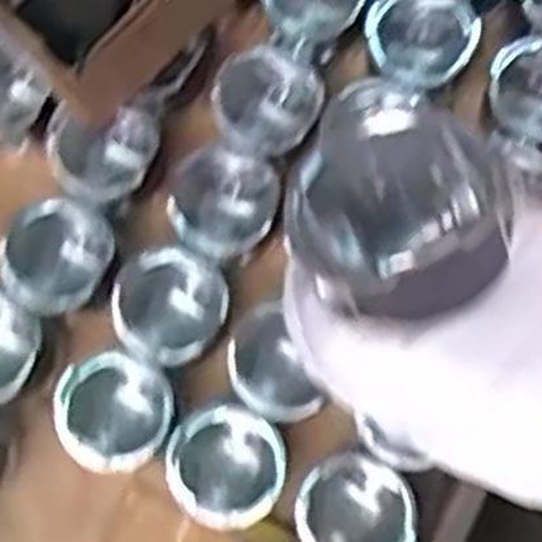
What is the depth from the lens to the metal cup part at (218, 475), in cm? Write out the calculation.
Opposite edges: (225, 403), (225, 531)
Physical size parallel to the image plane ≈ 9.5 cm
Apparent size = 531 - 403 = 128 px
Focal length ≈ 1010 px
Depth = focal length · physical size / apparent size = 1010 · 9.5 / 128 = 75.0 cm
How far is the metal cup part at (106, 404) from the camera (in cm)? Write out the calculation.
Opposite edges: (115, 348), (115, 474)
Physical size parallel to the image plane ≈ 9.4 cm
Apparent size = 474 - 348 = 126 px
Depth = focal length · physical size / apparent size = 1010 · 9.4 / 126 = 75.3 cm
